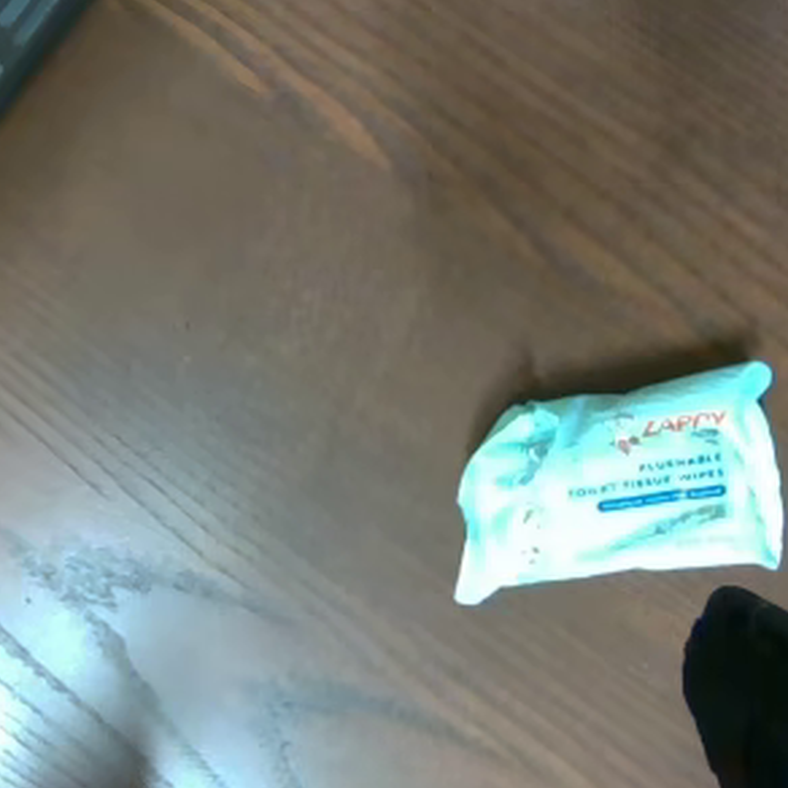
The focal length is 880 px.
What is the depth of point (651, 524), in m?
0.334
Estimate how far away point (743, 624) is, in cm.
8.6
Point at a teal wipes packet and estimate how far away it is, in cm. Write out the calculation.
Pixel: (616, 481)
Endpoints: (459, 500), (776, 463)
Size in pixels = √((776 - 459)² + (500 - 463)²) = 319 px
Actual size ≈ 12.0 cm
Distance = focal length × actual size / size in pixels = 880 × 12.0 / 319 = 33.1 cm
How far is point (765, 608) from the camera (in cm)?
8.5
